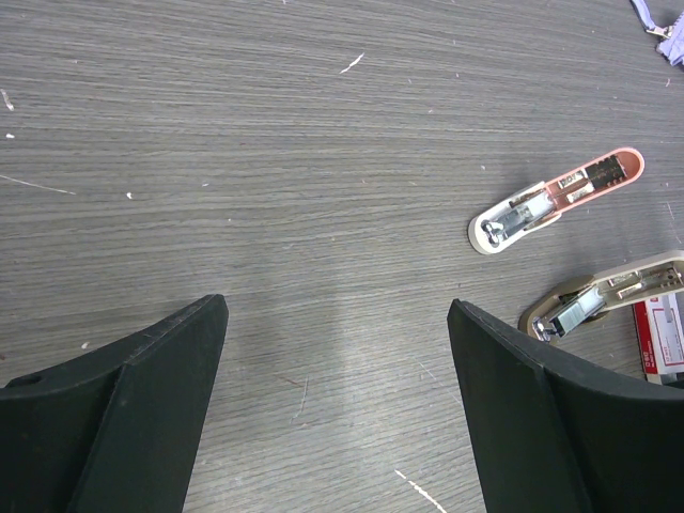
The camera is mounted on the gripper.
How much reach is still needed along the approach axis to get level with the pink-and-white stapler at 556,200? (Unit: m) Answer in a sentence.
The gripper's remaining advance to be level with the pink-and-white stapler at 556,200 is 0.13 metres.

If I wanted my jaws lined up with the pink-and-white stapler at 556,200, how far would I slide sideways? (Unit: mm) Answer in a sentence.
Centering the tool tip on the pink-and-white stapler at 556,200 calls for a sideways translation of 147 millimetres to the right.

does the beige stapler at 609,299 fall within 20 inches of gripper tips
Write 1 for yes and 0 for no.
1

